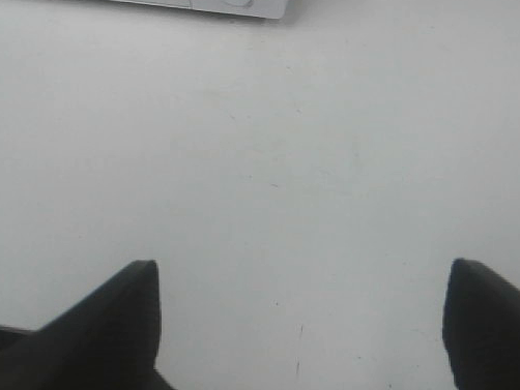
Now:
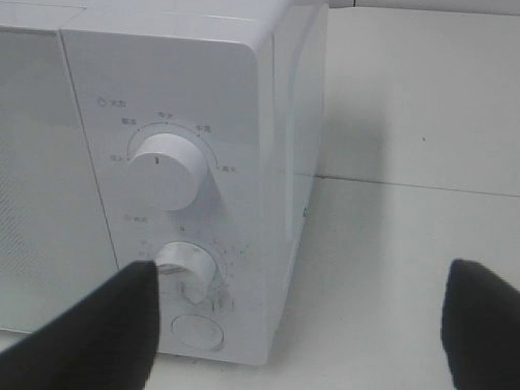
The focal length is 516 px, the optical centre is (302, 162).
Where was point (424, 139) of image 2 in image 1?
out of view
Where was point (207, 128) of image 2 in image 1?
out of view
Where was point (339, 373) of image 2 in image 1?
[336, 28]
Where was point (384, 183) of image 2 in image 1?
out of view
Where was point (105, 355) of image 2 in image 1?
on the gripper
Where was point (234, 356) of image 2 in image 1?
[261, 11]
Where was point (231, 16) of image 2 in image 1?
out of view
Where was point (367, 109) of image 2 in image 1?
out of view
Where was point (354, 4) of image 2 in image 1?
out of view
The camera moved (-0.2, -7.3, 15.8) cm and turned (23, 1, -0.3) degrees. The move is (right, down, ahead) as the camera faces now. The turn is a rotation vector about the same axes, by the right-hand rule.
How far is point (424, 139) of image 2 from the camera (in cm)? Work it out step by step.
In image 1: out of view, so can't triangulate
Depth by eye ≈ 63.9 cm
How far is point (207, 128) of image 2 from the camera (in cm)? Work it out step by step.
In image 1: out of view, so can't triangulate
Depth by eye ≈ 25.6 cm
